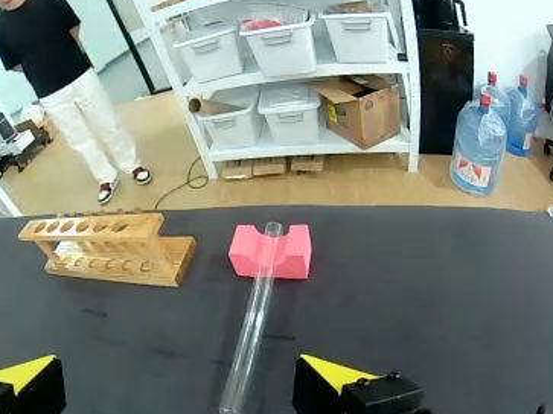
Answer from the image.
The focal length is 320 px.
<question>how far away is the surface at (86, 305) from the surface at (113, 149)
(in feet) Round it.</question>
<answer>5 ft</answer>
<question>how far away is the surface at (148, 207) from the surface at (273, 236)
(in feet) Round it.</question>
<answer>5 ft</answer>
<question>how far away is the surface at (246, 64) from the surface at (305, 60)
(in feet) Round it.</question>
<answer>1 ft</answer>
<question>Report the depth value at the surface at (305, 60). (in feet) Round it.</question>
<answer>4 ft</answer>
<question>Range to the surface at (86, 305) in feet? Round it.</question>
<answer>1 ft</answer>
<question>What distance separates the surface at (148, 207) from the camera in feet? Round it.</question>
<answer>6 ft</answer>
